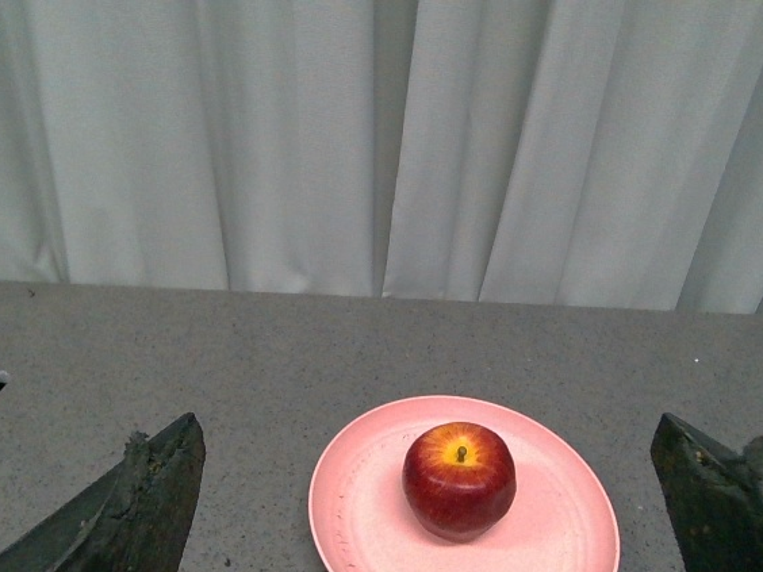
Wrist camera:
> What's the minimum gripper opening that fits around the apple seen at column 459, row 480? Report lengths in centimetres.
roughly 7.8 centimetres
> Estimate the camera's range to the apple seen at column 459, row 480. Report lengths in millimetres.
Approximately 360 millimetres.
